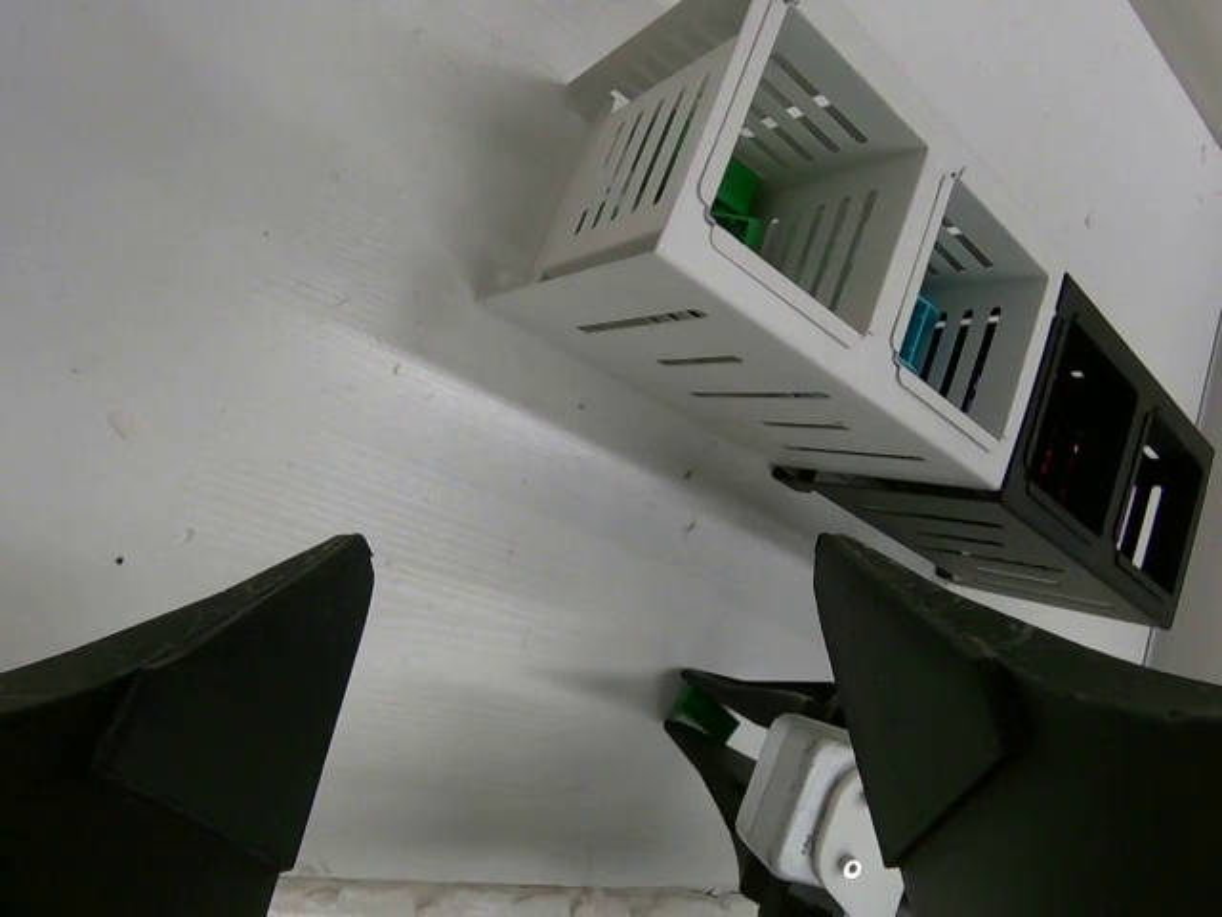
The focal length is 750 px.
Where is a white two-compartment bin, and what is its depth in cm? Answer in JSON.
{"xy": [774, 342], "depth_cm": 23.5}
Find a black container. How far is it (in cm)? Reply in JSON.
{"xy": [1089, 526], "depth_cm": 35.0}
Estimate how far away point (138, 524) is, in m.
0.251
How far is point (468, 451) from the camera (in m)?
0.313
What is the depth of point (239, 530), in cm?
26.8
